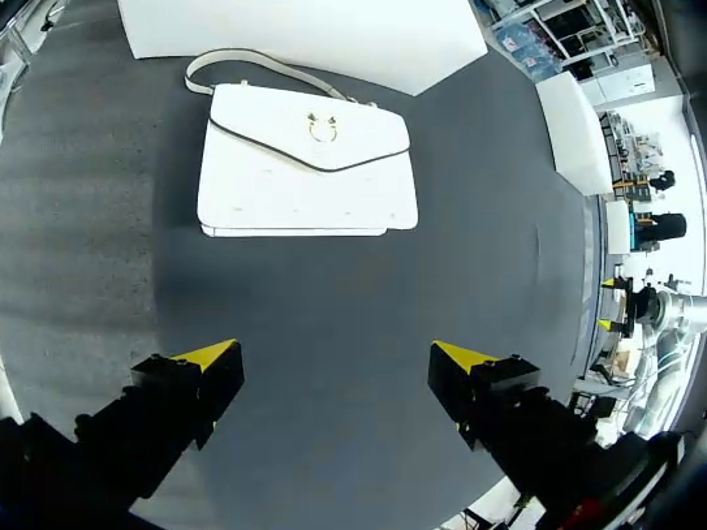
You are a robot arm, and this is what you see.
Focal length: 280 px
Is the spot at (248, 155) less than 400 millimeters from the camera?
yes

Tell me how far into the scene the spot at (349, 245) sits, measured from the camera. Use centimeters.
The camera is 30.7 centimeters from the spot at (349, 245).

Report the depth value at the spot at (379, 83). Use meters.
Approximately 0.306 meters.

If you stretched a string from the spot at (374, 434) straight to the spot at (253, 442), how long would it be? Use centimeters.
About 16.8 centimeters, straight-line.

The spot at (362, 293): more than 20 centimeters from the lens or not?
yes

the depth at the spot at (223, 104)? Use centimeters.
Depth: 17.7 centimeters.

